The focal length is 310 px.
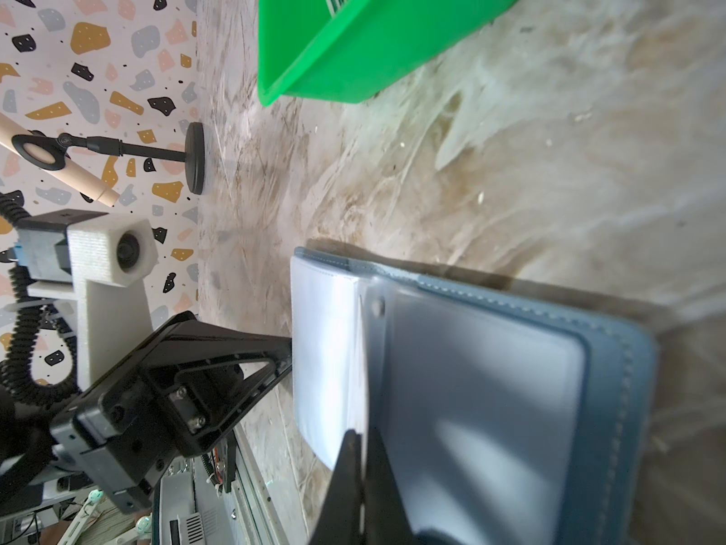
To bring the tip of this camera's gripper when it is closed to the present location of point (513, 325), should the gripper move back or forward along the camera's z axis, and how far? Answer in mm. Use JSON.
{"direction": "back", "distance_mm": 21}

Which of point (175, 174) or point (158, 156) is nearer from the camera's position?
point (158, 156)

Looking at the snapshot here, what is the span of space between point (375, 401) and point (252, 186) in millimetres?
225

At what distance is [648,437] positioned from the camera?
0.059 m

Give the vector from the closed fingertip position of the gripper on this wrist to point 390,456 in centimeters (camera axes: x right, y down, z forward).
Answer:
(1.0, 1.4, 1.9)

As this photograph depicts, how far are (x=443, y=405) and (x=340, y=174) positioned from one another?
4.20 inches

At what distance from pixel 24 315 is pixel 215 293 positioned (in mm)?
288

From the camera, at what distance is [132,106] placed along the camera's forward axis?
0.572 metres

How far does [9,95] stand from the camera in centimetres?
48.8

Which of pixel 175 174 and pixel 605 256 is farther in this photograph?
pixel 175 174

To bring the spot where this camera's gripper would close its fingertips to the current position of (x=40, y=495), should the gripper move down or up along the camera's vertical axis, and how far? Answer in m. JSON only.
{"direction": "down", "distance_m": 0.064}

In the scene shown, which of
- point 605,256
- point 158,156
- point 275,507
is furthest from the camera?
point 158,156

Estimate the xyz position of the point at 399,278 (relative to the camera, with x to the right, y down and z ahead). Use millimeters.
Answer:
(13, 2, 112)

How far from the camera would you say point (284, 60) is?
0.120 meters

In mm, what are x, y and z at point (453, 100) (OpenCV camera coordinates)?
(28, -50, 94)

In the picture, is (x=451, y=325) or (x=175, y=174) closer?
(x=451, y=325)

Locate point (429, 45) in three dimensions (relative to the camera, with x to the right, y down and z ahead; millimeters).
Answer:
(20, -63, 91)

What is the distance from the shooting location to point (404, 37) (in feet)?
0.277

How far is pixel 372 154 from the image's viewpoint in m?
0.129

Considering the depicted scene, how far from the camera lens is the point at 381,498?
67mm

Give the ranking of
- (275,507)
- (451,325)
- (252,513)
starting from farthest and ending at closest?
(252,513)
(275,507)
(451,325)

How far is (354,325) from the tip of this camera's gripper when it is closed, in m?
0.042

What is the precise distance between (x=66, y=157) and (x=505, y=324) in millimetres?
634

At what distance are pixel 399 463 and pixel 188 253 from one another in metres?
0.687

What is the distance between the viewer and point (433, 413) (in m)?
0.096

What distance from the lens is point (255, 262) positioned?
0.277 metres
